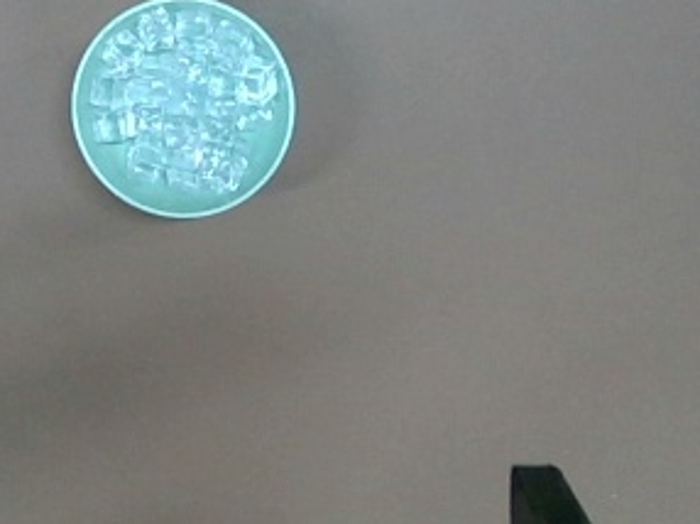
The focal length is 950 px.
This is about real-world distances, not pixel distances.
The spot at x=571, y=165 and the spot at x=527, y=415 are 17.8 centimetres apart.
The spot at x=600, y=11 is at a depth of 62.4 centimetres.
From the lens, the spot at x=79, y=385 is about 65.3 centimetres away.
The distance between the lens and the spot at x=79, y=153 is 61.4 centimetres.
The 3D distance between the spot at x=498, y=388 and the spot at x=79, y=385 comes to 28.9 centimetres.
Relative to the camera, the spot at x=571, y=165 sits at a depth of 64.8 centimetres.
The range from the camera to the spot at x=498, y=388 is 68.3 centimetres.
